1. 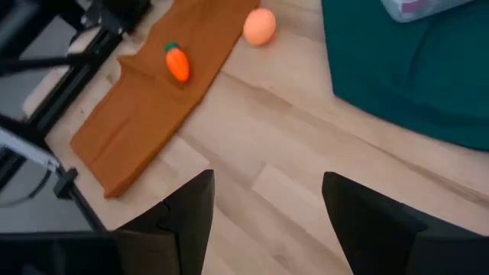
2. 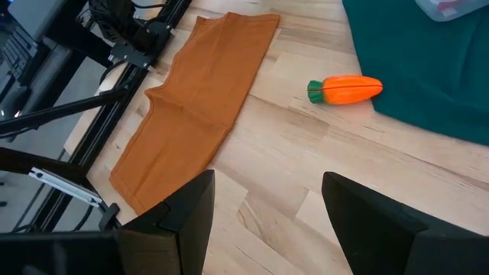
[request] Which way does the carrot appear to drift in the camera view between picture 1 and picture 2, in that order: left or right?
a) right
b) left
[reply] a) right
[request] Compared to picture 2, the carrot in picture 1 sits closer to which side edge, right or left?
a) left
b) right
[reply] a) left
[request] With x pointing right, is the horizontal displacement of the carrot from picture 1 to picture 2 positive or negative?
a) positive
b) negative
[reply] a) positive
